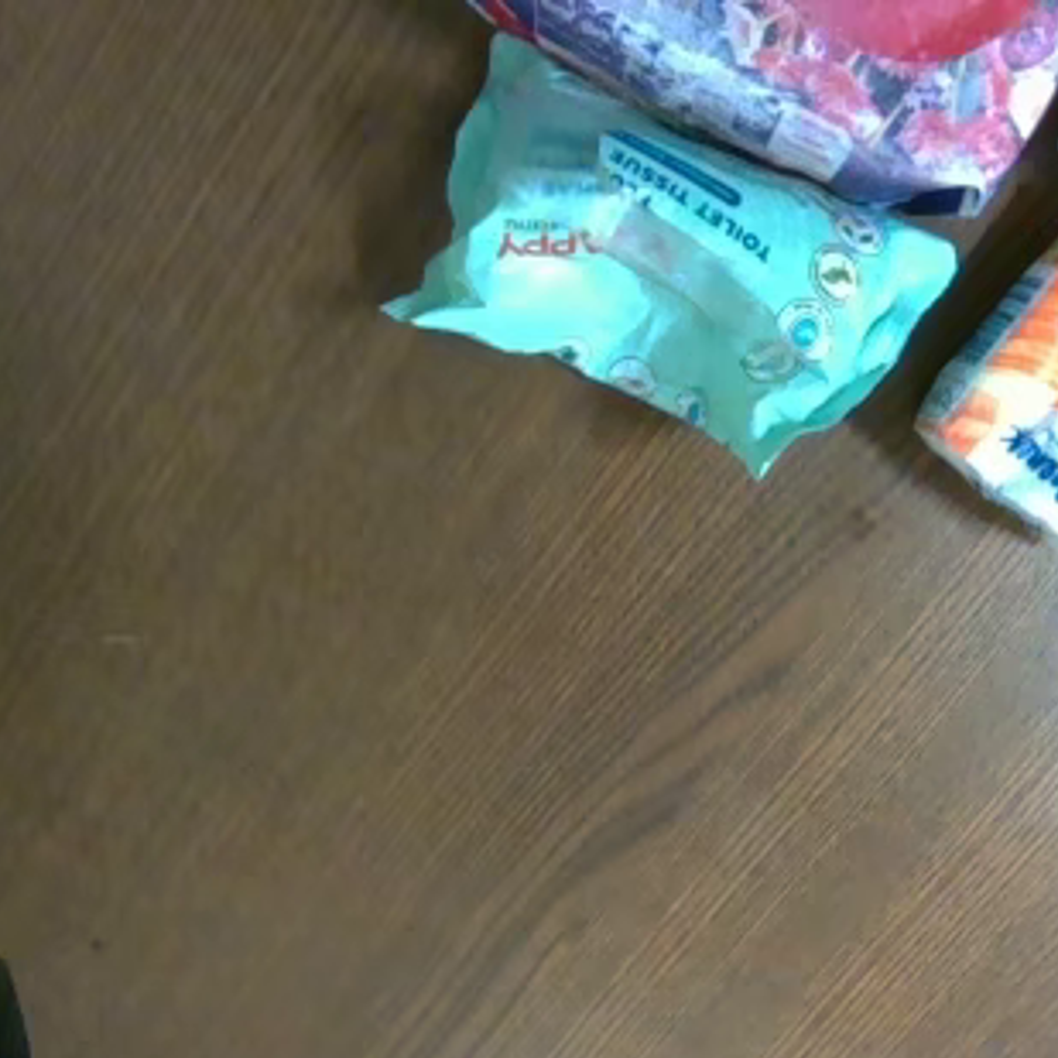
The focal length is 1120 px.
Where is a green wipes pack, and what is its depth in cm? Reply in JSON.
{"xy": [645, 261], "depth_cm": 25.7}
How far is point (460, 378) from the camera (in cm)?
30.0
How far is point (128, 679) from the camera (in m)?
0.321
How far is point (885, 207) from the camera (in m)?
0.256
